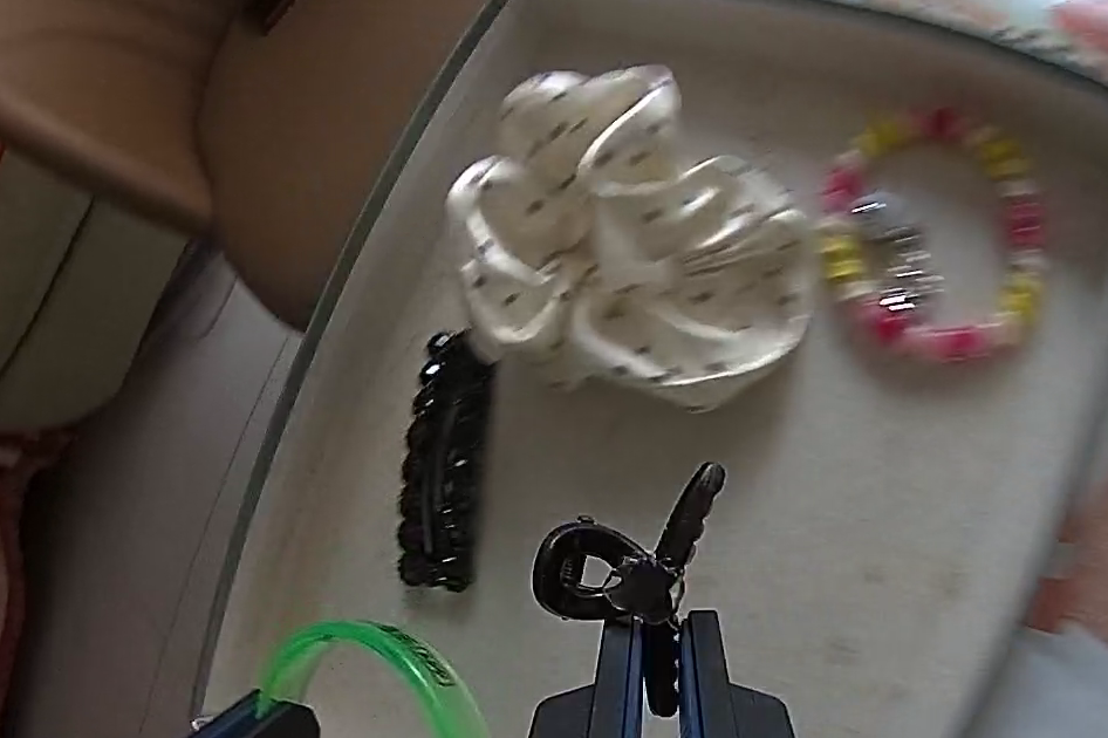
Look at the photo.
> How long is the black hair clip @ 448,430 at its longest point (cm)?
7.6 centimetres
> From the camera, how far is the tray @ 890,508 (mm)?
170 millimetres
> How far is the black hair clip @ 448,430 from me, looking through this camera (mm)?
206 millimetres
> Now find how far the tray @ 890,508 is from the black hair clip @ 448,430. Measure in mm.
126 millimetres
